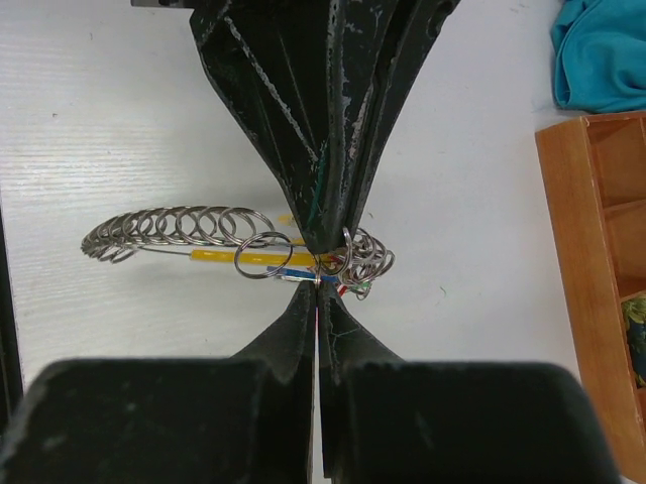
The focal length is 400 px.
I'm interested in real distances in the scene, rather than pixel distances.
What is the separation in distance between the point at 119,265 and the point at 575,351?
421mm

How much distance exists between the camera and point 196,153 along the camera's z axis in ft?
0.894

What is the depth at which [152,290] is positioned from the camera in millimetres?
257

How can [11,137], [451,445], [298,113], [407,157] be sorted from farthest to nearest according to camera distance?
[407,157]
[11,137]
[298,113]
[451,445]

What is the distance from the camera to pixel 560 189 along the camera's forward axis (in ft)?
1.237

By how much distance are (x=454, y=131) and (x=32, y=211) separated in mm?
328

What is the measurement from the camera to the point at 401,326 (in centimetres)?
32.2

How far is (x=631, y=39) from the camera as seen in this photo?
38.3 cm

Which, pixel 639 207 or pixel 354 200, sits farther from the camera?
pixel 639 207

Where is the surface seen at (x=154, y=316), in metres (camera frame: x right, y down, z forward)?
(-0.110, 0.048, 0.256)

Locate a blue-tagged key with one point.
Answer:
(293,272)

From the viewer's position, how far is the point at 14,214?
23.2 cm

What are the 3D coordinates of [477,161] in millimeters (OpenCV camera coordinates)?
(143, -75, 363)

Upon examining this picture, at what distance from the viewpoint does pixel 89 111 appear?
0.250 m

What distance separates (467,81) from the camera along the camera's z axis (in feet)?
1.199

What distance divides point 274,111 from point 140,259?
0.176m

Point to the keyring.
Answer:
[242, 259]

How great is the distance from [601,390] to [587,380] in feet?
0.043

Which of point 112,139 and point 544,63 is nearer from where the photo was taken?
point 112,139
